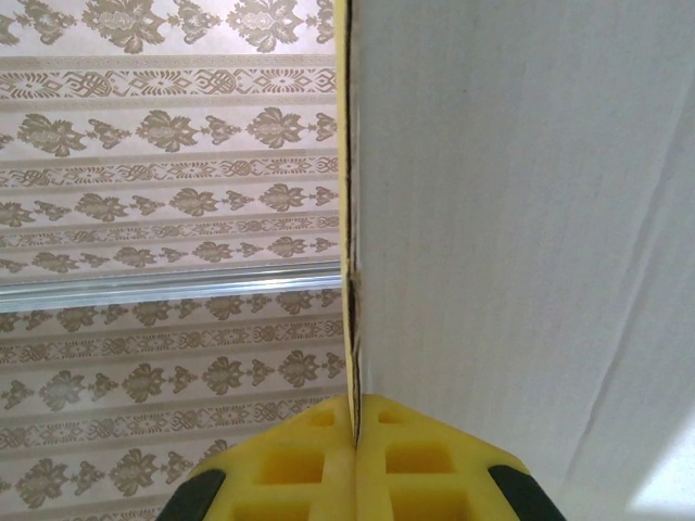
<question>Is point (x=34, y=41) more than 0.86 m from where the picture was taken?
[a] No [b] Yes</question>
<answer>a</answer>
<question>What's the camera depth reading for point (x=260, y=173)?
[a] 0.402 m [b] 1.415 m [c] 0.930 m [d] 0.611 m</question>
<answer>d</answer>
<question>How far back from the lens is point (x=133, y=152)?
[a] 0.550 m [b] 0.306 m [c] 0.989 m</question>
<answer>a</answer>
<question>hey which is further back, point (x=213, y=277) or point (x=474, y=199)
[a] point (x=474, y=199) [b] point (x=213, y=277)</question>
<answer>b</answer>
<question>Depth reading at point (x=292, y=376)?
[a] 0.762 m [b] 0.538 m [c] 0.380 m [d] 0.269 m</question>
<answer>a</answer>
